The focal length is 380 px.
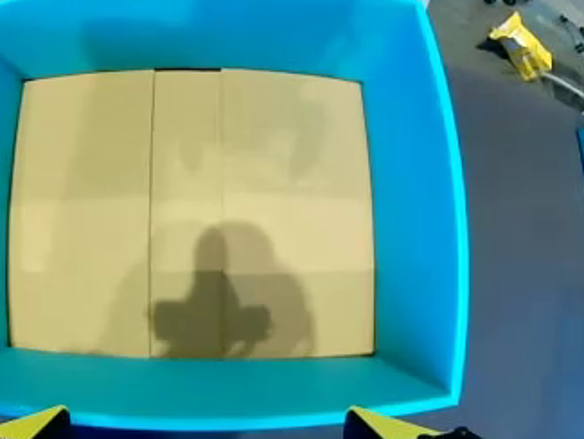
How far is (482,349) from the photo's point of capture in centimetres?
38.7

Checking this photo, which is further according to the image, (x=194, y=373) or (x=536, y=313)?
(x=536, y=313)

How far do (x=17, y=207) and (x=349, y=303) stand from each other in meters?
0.34

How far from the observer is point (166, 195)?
329 millimetres

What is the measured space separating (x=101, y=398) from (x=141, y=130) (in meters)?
0.24

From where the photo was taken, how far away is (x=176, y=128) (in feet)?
1.11

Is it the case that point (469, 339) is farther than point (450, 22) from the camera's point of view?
No

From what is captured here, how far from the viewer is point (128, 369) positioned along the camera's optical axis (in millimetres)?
266

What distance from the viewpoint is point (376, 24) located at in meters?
0.28

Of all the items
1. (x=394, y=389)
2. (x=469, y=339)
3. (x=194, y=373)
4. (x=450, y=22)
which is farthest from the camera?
(x=450, y=22)

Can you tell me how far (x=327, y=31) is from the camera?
0.980 ft

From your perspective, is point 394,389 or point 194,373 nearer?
point 394,389

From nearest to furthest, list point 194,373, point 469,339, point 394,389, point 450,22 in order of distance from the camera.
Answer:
1. point 394,389
2. point 194,373
3. point 469,339
4. point 450,22

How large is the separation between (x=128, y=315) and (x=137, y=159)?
0.473ft

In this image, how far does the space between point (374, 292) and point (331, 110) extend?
183 millimetres

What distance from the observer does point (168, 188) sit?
330 mm

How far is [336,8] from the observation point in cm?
26.6

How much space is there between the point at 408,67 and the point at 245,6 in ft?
0.45

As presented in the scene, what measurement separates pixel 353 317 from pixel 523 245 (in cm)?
25.6

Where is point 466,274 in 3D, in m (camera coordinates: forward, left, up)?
(0.234, -0.118, -0.032)

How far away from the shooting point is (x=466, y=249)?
23.6cm

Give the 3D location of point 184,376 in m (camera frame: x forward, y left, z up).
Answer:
(0.262, 0.079, -0.119)

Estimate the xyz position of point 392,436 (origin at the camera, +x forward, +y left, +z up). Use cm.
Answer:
(7.9, -2.7, -5.0)
